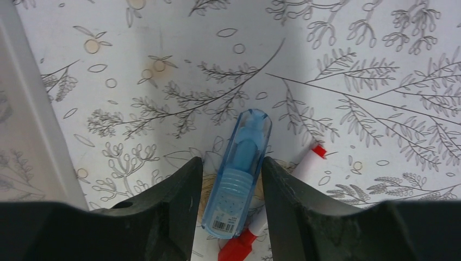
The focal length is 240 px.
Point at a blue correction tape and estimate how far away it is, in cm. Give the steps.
Position in the image: (232, 191)
Edges: (217, 237), (258, 110)
Span in the image = √((258 − 217)² + (237 − 110)²) = 133 px
True span ≈ 8.4 cm
Distance = focal length × true span ÷ span in the image = 240 × 8.4 ÷ 133 = 15.2 cm
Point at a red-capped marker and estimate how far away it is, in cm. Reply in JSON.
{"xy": [236, 250], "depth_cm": 15.8}
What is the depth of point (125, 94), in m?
0.142
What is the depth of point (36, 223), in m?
0.032
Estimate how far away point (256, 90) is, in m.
0.142
